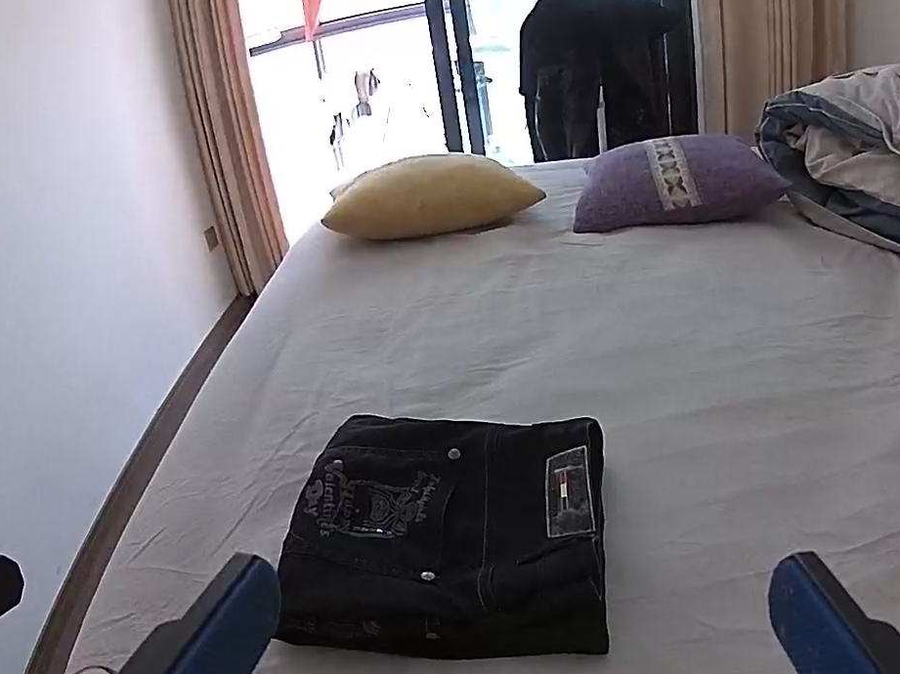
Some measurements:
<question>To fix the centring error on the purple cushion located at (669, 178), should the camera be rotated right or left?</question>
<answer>Right.</answer>
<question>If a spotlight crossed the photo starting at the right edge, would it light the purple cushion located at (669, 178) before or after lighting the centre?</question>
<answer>Before.</answer>
